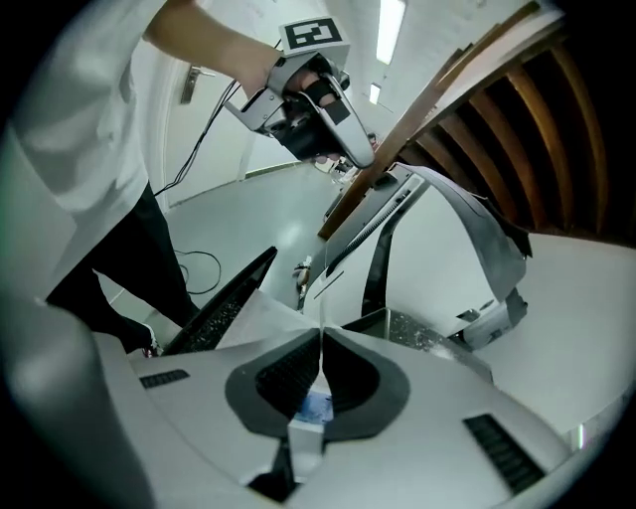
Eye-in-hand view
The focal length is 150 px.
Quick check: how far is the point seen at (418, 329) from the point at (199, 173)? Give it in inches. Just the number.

71.7

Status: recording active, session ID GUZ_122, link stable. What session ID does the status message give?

The session ID is GUZ_122.

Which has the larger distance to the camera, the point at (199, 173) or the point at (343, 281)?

point at (199, 173)

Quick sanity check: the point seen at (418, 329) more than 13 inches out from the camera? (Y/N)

N

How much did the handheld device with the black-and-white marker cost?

The photo can't tell me that.

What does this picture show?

A wide-angle view from a gripper shows a person in a white top and dark trousers holding a handheld device with a black-and-white marker on it, near a white and grey machine in a bright room.

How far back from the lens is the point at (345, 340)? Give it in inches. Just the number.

3.4

